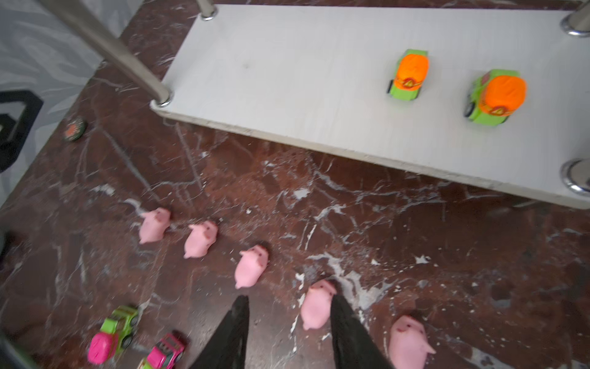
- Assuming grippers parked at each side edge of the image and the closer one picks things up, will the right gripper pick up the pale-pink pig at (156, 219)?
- No
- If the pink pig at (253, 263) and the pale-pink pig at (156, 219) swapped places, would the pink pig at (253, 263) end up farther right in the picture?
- No
